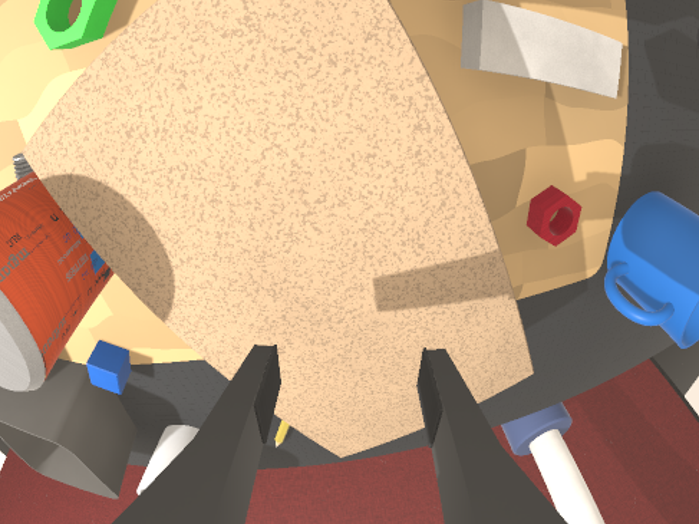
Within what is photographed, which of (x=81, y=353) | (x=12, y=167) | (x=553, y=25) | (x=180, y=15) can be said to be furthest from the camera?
(x=81, y=353)

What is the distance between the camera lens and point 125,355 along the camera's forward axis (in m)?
0.226

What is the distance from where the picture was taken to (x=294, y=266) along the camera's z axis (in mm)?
111

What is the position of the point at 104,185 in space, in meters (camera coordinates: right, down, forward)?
(-0.077, -0.023, 0.088)

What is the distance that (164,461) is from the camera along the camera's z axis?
0.817 feet

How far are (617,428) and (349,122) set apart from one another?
716 millimetres

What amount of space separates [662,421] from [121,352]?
845 mm

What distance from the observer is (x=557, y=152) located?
182mm

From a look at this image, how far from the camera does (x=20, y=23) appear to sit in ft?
0.323

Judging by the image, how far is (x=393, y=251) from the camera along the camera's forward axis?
4.40 inches

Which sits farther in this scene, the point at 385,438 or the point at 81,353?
the point at 81,353

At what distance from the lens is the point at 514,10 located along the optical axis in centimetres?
11.8

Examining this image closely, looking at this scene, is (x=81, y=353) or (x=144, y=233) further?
(x=81, y=353)

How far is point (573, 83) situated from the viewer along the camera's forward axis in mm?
138

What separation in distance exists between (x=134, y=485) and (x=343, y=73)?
30.64 inches

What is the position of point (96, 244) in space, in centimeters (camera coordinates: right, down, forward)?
(-8.8, -0.4, 9.8)

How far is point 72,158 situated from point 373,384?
0.147 metres
